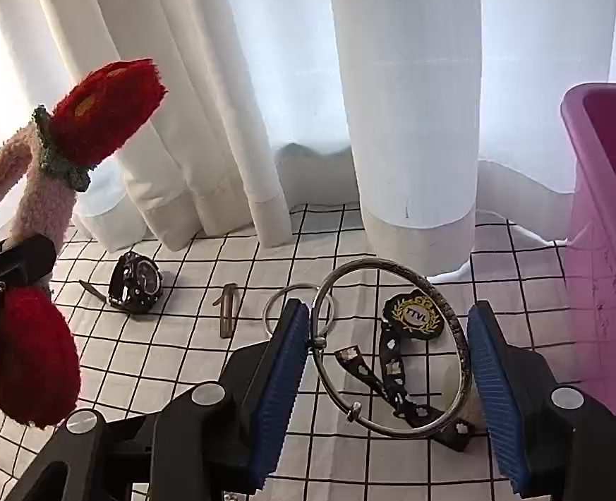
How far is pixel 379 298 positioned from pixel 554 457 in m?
0.357

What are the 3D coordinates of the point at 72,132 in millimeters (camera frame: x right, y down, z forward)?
(-119, -54, 188)

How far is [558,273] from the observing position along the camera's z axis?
382mm

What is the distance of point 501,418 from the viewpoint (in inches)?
3.05

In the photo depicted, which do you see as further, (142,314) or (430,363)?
(142,314)

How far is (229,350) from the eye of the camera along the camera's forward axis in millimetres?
415

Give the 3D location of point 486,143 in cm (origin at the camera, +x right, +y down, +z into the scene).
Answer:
(17.9, -10.8, 40.4)

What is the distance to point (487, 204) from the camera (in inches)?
18.01

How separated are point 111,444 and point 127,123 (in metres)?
0.167

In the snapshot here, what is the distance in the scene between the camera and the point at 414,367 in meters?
0.358

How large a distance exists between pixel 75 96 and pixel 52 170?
3.9 centimetres

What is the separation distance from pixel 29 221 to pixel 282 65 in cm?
30.2

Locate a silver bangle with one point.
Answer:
(396, 353)

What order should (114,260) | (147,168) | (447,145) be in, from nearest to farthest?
(447,145) < (147,168) < (114,260)

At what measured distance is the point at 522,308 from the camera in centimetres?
36.8

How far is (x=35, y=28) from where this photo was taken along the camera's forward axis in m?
0.347

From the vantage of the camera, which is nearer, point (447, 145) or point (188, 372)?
point (447, 145)

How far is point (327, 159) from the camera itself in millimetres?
482
